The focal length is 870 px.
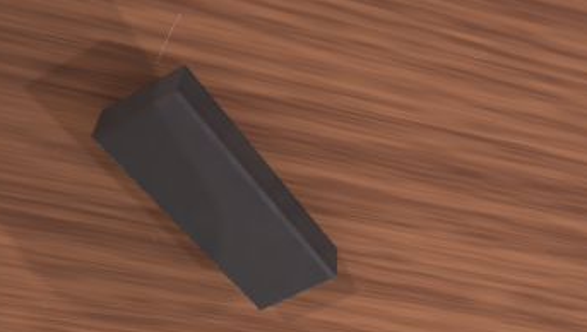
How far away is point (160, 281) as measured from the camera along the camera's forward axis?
0.955 ft

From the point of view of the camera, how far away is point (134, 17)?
0.777ft

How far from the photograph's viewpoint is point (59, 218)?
0.278 meters

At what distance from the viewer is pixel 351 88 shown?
0.244 meters

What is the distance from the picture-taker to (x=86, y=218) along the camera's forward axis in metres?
0.277

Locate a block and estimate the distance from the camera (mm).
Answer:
[216, 189], 248 mm
